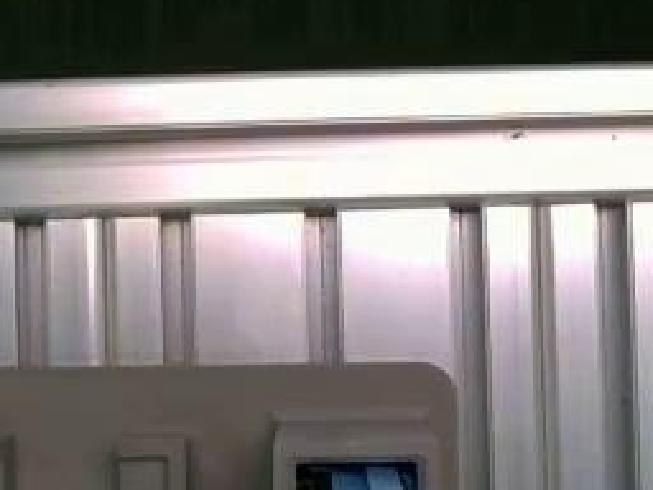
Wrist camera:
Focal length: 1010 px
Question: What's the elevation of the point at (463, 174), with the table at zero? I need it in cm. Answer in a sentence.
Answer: Measured up from the table, the point at (463, 174) is at 0.0cm.

